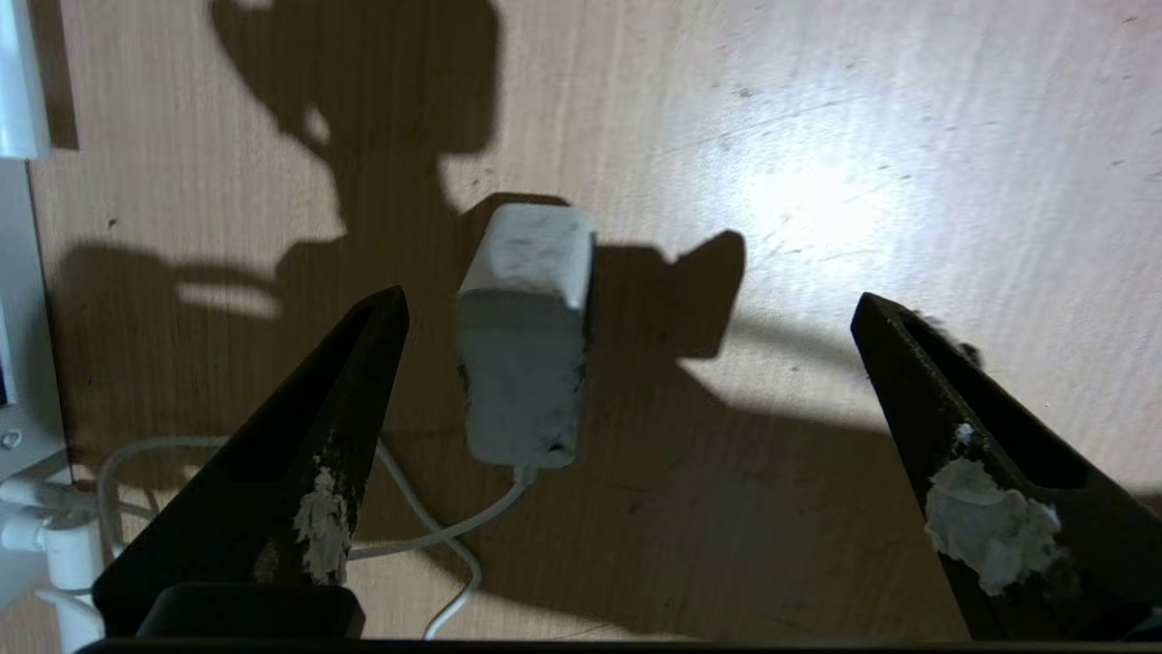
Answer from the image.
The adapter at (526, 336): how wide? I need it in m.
My estimate is 0.030 m.
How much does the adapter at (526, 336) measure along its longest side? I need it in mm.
I'd say 70 mm.
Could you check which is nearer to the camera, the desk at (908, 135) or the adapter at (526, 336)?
The adapter is closest.
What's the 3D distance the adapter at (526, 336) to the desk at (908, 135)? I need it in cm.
I'd say 13.0 cm.
